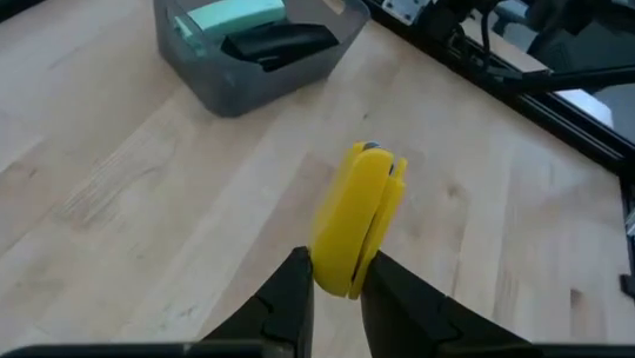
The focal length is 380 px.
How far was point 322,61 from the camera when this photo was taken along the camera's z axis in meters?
0.419

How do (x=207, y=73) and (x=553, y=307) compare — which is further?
(x=553, y=307)

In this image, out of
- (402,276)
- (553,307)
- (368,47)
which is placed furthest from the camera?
(368,47)

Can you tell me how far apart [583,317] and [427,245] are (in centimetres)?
19.6

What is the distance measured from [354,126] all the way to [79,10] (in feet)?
1.006

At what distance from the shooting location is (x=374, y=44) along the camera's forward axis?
53.4 cm

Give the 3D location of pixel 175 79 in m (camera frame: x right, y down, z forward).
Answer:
(-0.141, -0.098, 0.375)

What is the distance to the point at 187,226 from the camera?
0.302m

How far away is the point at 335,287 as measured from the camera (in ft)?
0.312

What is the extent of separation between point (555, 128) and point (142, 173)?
56.7cm

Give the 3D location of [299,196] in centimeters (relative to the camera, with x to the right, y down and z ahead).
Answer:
(-1.8, 1.6, 35.8)

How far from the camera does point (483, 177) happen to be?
18.57 inches

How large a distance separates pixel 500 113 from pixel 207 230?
1.483 ft

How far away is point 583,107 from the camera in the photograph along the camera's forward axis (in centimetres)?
62.5

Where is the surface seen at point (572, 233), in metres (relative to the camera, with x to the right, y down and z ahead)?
(0.314, 0.068, 0.479)

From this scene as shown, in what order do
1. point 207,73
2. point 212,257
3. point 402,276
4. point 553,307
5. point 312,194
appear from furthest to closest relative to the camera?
point 553,307
point 312,194
point 207,73
point 212,257
point 402,276

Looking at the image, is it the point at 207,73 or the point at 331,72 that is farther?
the point at 331,72

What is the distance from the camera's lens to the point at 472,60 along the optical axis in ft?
1.855

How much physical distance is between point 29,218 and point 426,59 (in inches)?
20.16

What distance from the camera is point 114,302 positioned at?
0.834 ft

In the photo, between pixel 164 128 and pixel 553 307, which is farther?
pixel 553 307

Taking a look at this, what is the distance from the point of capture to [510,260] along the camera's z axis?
41.6 centimetres

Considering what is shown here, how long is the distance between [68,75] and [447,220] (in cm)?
39.4
